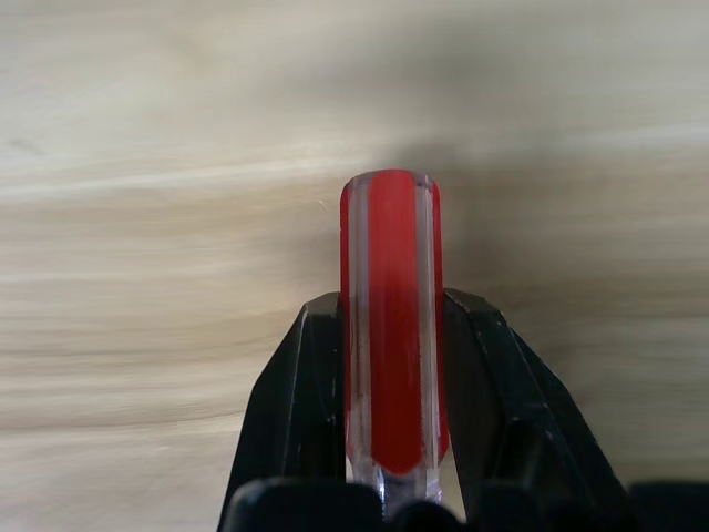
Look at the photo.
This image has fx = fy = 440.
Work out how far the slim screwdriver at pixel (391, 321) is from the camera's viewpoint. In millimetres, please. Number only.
92
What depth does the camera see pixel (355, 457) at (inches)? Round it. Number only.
4
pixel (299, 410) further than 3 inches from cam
No
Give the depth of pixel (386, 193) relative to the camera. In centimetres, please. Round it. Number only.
10
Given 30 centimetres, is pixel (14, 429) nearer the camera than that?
Yes
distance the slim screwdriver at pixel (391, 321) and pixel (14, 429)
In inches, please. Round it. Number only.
5
